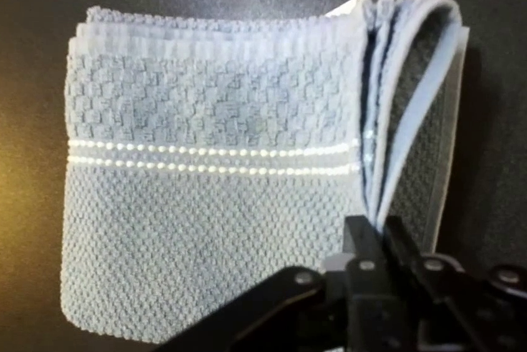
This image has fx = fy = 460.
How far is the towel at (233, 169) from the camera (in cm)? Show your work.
Real size ≈ 19.1 cm
Opposite edges: (66, 177), (450, 160)
Size in the image = √((450 - 66)² + (177 - 160)²) = 384 px
Distance = focal length × real size / size in the image = 460 × 19.1 / 384 = 22.9 cm
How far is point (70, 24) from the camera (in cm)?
29.4
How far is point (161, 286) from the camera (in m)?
0.240
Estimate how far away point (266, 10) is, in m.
0.257
